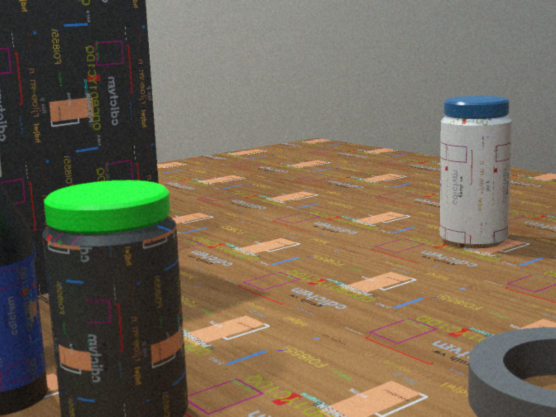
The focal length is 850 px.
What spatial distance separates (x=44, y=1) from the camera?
2.206ft

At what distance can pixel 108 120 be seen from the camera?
72.9cm

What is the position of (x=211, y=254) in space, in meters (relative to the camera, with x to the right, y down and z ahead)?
(-0.064, 0.044, 0.808)

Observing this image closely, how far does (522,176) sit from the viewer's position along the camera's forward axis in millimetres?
1107

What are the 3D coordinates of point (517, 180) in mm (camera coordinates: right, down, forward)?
(307, -36, 1083)

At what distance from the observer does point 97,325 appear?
1.430ft

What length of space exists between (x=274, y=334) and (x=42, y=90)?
27.5 centimetres

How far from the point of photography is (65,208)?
0.429 metres

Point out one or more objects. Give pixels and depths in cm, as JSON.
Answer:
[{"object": "jar", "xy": [115, 300], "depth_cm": 43.3}]

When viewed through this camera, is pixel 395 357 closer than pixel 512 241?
Yes

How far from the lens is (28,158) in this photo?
0.683m

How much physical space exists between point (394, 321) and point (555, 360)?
132 mm

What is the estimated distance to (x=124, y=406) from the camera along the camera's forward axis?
0.447 m

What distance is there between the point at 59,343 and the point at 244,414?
114 millimetres

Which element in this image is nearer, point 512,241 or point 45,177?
point 45,177

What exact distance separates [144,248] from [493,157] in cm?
43.3

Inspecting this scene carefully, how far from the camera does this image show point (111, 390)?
17.49 inches
